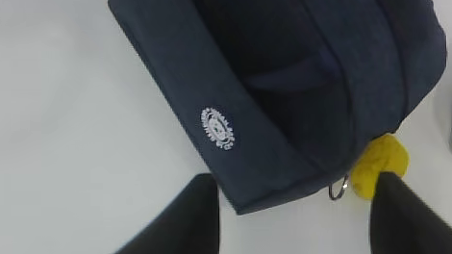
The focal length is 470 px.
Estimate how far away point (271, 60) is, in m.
0.271
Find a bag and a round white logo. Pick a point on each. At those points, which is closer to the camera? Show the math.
Bag: pixel (269, 0), depth ≈ 26.0 cm
Round white logo: pixel (215, 125), depth ≈ 33.4 cm
Compare the depths: 26.0 < 33.4
Closer: bag
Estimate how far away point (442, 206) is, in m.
0.489
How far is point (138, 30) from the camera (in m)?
0.373
